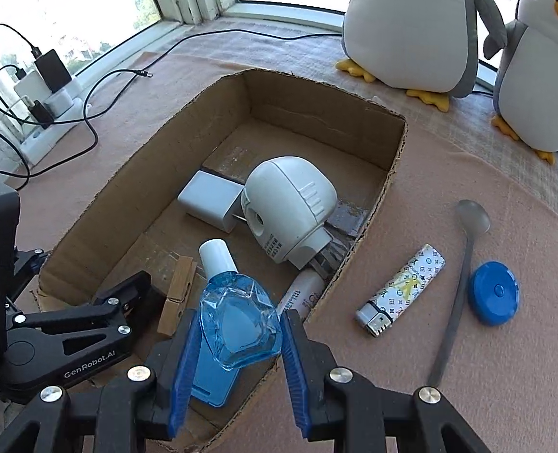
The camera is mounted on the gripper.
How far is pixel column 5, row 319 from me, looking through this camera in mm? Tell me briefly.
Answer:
86 mm from the camera.
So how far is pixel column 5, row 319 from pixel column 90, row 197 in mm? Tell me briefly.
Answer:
About 216 mm, straight-line.
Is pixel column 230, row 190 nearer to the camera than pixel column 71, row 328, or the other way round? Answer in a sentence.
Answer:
The nearer one is pixel column 71, row 328.
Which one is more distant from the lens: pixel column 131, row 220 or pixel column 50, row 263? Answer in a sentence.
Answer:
The farther one is pixel column 131, row 220.
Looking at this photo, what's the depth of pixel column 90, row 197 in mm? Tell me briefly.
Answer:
Maybe 273 mm.
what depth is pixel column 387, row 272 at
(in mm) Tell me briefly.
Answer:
Roughly 209 mm.
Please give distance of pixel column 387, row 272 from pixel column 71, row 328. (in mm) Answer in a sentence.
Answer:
They're about 214 mm apart.
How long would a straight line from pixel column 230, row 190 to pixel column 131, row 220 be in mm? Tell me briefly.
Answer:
86 mm
